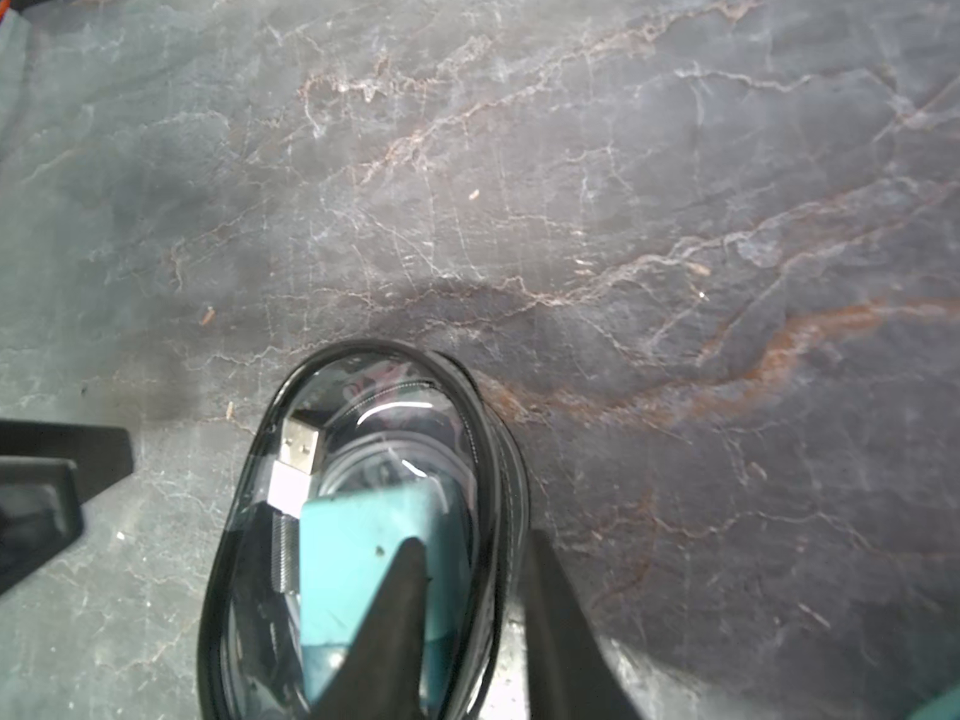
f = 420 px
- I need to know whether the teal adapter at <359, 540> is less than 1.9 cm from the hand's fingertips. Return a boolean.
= False
